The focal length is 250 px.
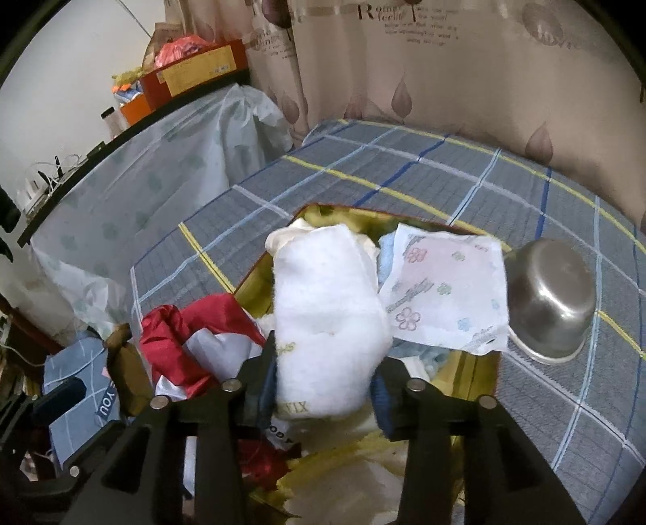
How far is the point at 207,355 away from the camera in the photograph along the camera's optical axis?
11.0 centimetres

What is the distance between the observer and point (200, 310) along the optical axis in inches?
4.86

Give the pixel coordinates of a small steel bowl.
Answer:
[549,295]

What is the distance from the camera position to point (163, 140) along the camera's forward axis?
21.48 inches

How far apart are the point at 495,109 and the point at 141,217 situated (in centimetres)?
91.2

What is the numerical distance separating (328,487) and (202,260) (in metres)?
0.27

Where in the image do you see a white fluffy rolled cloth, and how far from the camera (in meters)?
[327, 311], 0.101 meters

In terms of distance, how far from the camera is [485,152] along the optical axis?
0.32 metres

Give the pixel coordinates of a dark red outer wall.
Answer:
(498,374)

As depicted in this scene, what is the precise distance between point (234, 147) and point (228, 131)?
59 mm

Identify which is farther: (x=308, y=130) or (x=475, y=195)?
(x=308, y=130)

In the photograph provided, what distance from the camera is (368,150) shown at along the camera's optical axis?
15.01 inches

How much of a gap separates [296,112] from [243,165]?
31.4 cm

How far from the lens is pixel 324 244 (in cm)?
11.5

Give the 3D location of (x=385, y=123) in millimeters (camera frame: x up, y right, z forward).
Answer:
(328, 139, 459)

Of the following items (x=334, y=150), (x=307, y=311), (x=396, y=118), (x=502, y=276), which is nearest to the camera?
(x=307, y=311)

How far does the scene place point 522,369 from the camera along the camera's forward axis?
13.5 cm

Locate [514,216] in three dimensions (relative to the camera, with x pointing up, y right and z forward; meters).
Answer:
(0.070, 0.235, 0.232)

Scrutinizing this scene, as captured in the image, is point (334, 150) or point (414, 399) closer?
point (414, 399)

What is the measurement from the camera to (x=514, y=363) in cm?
14.0
